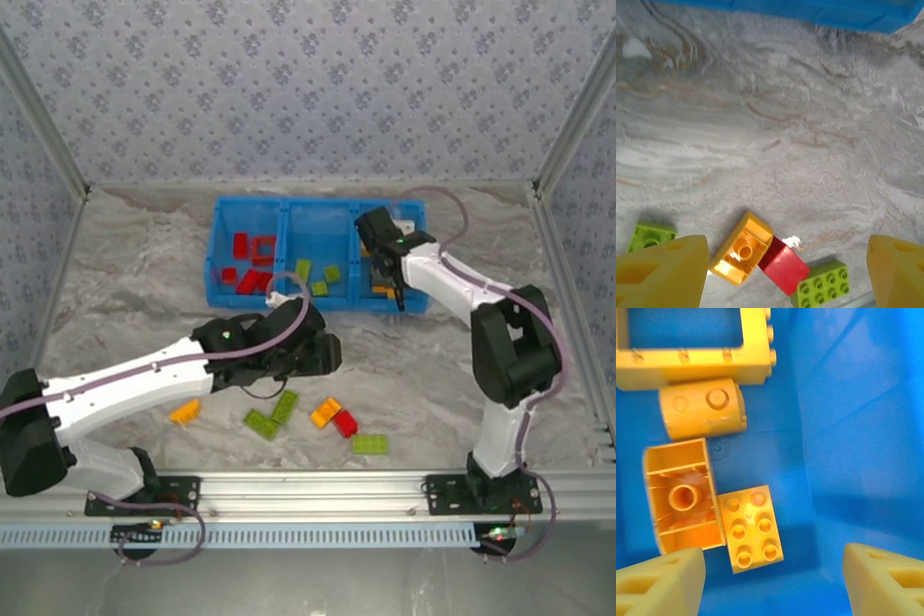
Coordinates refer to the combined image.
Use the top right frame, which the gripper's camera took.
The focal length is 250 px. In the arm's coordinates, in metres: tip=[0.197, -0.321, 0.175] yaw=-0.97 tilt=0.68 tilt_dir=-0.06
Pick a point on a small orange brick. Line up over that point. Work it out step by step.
Small orange brick: pixel (742, 249)
Going straight down, the gripper lands at: (712, 203)
Offset right in the picture ≈ 0.024 m
Offset up in the picture ≈ -0.041 m
Picture right, in the arm's axes = (cos(yaw), sin(yaw)) = (cos(-0.97), sin(-0.97)) = (0.565, -0.825)
Picture up, in the arm's axes = (-sin(yaw), cos(yaw)) = (0.825, 0.565)
Move = offset right × picture right + offset up × picture up = 0.024 × (0.565, -0.825) + (-0.041) × (0.825, 0.565) = (-0.020, -0.043) m
Goal = tip + move = (0.197, -0.321) + (-0.020, -0.043) = (0.177, -0.364) m
Length of the move = √((-0.020)² + (-0.043)²) = 0.047 m
Lined up already (within 0.02 m)? 0.047 ≥ 0.02, so no
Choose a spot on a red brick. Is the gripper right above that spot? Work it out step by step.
Red brick: pixel (782, 264)
Going straight down, the gripper lands at: (712, 203)
Offset right in the picture ≈ 0.059 m
Offset up in the picture ≈ -0.056 m
Picture right, in the arm's axes = (cos(yaw), sin(yaw)) = (cos(-0.97), sin(-0.97)) = (0.565, -0.825)
Picture up, in the arm's axes = (-sin(yaw), cos(yaw)) = (0.825, 0.565)
Move = offset right × picture right + offset up × picture up = 0.059 × (0.565, -0.825) + (-0.056) × (0.825, 0.565) = (-0.013, -0.080) m
Goal = tip + move = (0.197, -0.321) + (-0.013, -0.080) = (0.184, -0.401) m
Length of the move = √((-0.013)² + (-0.080)²) = 0.081 m
Lined up (within 0.02 m)? 0.081 ≥ 0.02, so no
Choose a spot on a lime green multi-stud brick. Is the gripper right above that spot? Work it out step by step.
Lime green multi-stud brick: pixel (822, 292)
Going straight down, the gripper lands at: (712, 203)
Offset right in the picture ≈ 0.111 m
Offset up in the picture ≈ -0.097 m
Picture right, in the arm's axes = (cos(yaw), sin(yaw)) = (cos(-0.97), sin(-0.97)) = (0.565, -0.825)
Picture up, in the arm's axes = (-sin(yaw), cos(yaw)) = (0.825, 0.565)
Move = offset right × picture right + offset up × picture up = 0.111 × (0.565, -0.825) + (-0.097) × (0.825, 0.565) = (-0.017, -0.146) m
Goal = tip + move = (0.197, -0.321) + (-0.017, -0.146) = (0.180, -0.467) m
Length of the move = √((-0.017)² + (-0.146)²) = 0.147 m
Lined up (within 0.02 m)? 0.147 ≥ 0.02, so no
